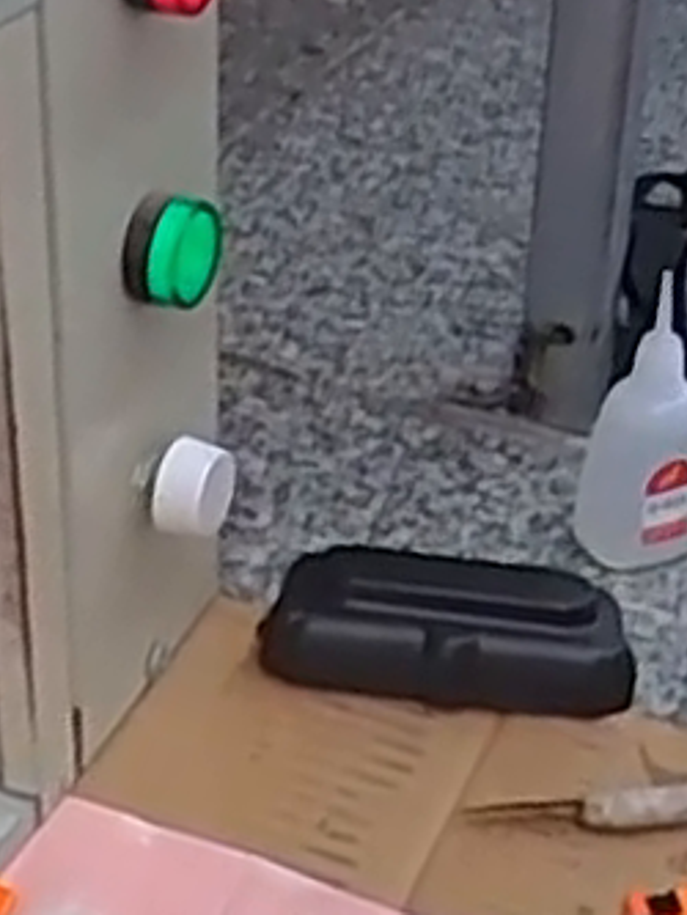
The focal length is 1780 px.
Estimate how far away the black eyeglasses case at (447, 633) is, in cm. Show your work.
Endpoints: (259, 623), (637, 667)
Real size ≈ 11.3 cm
Apparent size = √((637 - 259)² + (667 - 623)²) = 381 px
Depth = focal length · real size / apparent size = 1780 · 11.3 / 381 = 52.8 cm
